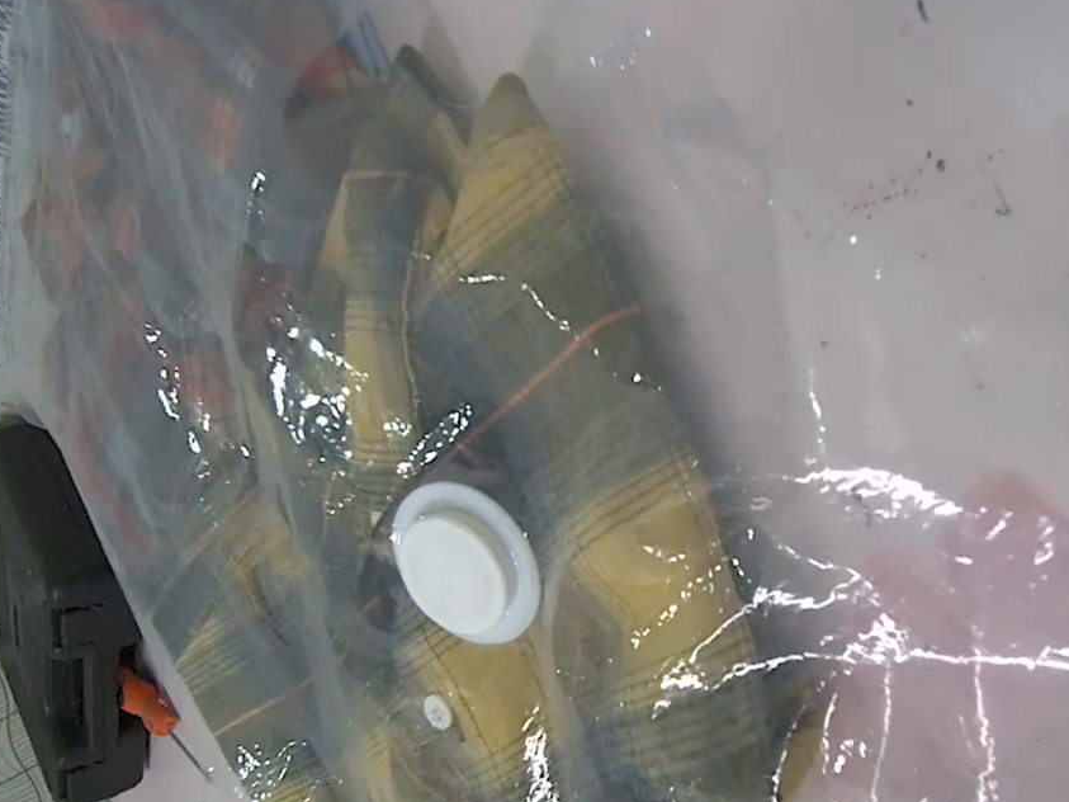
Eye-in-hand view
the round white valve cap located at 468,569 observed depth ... 25.5 cm
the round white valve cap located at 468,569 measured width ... 5.4 cm
